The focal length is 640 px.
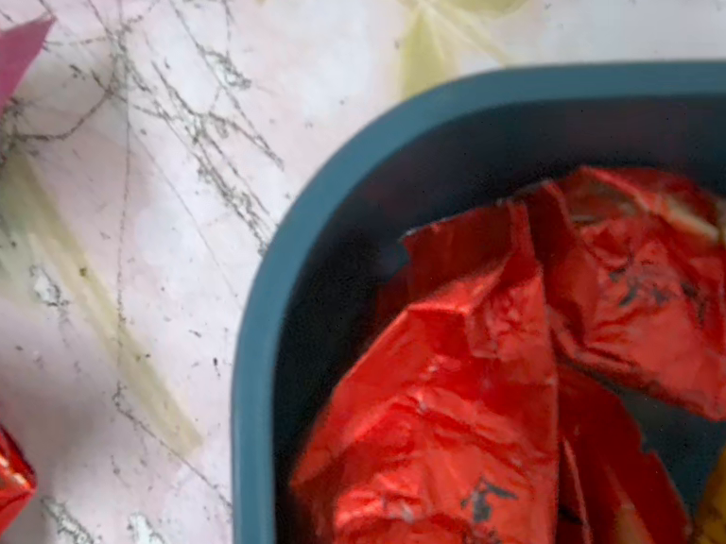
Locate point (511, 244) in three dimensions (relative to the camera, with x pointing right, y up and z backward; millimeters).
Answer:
(25, 4, -118)

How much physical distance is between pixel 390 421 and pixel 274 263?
37 mm

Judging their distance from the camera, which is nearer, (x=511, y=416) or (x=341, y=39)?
(x=511, y=416)

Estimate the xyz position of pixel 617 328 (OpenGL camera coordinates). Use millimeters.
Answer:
(44, -10, -123)

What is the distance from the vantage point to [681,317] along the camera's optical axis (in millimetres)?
126

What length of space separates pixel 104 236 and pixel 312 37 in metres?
0.073

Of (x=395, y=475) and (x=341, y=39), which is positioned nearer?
(x=395, y=475)

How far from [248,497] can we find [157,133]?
10.6 centimetres

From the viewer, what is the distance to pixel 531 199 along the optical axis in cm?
12.6

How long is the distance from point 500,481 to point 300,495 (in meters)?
0.033

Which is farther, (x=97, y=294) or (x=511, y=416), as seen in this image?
(x=97, y=294)

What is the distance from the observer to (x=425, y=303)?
0.371ft

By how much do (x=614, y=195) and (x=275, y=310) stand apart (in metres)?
0.070

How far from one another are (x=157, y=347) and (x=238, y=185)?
0.044 metres

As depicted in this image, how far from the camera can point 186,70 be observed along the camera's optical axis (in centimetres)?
16.3

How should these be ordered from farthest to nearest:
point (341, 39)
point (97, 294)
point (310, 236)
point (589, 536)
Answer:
point (341, 39) > point (97, 294) > point (589, 536) > point (310, 236)

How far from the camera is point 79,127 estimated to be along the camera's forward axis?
0.507ft

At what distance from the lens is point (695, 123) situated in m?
0.117

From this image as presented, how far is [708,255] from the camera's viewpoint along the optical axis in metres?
0.128

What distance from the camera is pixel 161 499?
0.144m

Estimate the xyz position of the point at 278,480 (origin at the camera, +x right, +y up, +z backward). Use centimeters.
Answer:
(-1.6, -3.6, -11.3)

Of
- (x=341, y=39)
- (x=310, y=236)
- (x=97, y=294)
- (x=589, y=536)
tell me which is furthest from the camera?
(x=341, y=39)

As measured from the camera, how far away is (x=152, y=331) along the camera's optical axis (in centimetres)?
15.0
